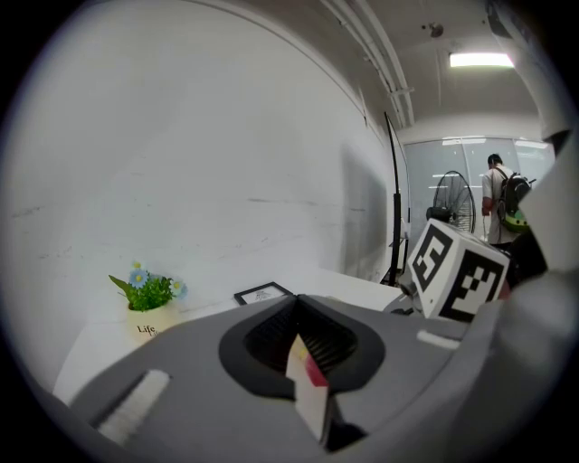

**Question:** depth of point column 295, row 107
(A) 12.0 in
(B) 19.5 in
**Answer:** B

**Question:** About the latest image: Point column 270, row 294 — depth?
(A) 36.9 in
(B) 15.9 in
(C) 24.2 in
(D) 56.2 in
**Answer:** B

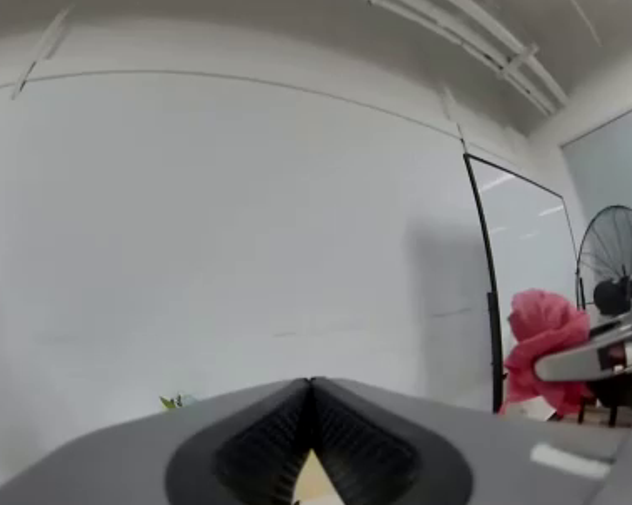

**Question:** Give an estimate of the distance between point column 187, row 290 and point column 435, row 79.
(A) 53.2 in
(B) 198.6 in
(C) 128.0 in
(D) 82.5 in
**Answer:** D

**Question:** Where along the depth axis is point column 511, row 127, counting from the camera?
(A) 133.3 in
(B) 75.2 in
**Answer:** B

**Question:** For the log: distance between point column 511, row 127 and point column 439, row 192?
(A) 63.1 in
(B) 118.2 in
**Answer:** A

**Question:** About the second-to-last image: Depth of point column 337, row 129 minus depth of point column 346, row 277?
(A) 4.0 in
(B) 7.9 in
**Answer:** B

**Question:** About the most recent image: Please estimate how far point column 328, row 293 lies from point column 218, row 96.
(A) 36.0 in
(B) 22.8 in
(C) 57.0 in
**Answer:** A

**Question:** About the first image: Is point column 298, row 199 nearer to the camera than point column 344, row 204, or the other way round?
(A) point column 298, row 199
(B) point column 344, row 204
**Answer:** A

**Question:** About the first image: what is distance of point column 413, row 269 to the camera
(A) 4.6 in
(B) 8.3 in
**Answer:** A

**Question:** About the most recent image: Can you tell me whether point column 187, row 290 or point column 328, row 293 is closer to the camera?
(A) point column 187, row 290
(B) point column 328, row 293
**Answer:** A

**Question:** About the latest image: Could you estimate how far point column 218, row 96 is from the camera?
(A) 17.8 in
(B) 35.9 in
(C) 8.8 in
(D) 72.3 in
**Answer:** B

